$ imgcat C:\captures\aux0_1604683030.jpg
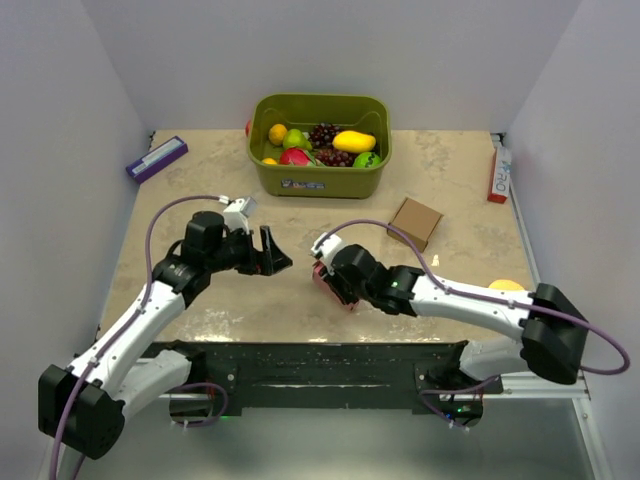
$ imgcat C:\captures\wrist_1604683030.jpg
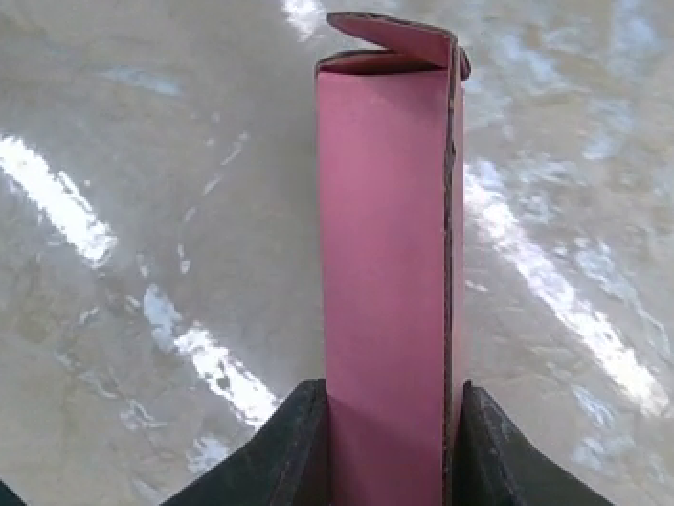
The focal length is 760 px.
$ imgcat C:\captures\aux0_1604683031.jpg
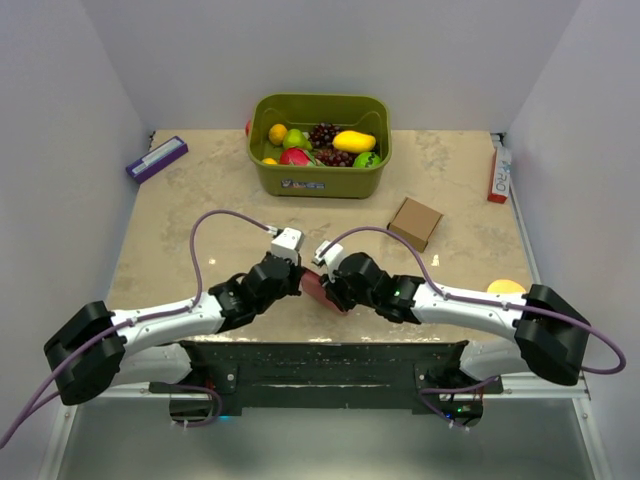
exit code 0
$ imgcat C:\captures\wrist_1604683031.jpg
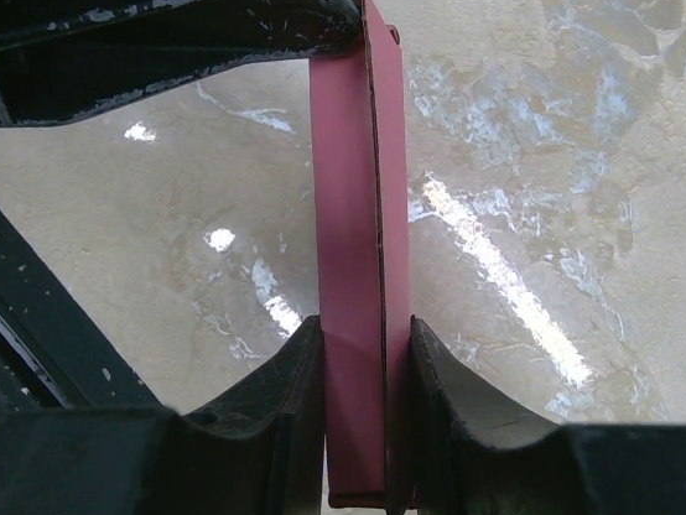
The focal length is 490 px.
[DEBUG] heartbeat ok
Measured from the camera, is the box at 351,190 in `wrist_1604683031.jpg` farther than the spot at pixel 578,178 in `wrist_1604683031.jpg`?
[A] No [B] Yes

A

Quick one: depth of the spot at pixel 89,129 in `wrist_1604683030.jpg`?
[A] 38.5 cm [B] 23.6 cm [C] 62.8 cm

B

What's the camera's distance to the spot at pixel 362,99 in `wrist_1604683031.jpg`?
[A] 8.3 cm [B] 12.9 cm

B

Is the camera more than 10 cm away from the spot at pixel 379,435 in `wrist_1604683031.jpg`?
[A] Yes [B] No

A

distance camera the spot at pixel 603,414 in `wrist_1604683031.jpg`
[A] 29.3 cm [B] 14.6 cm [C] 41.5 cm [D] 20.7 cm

D

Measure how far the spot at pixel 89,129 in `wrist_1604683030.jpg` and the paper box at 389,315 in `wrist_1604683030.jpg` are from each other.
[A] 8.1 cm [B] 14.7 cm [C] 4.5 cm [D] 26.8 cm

B

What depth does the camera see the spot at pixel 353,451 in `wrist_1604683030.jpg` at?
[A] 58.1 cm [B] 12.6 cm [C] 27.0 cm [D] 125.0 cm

B

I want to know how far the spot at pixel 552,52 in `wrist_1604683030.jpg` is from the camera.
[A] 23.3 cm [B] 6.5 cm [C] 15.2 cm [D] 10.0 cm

A

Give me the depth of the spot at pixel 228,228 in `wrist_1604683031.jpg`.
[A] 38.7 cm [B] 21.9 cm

B

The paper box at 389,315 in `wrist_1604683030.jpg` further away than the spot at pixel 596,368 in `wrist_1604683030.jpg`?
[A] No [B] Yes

A

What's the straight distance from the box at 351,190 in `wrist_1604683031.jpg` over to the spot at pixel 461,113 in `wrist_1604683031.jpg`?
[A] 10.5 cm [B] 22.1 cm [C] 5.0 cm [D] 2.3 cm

A

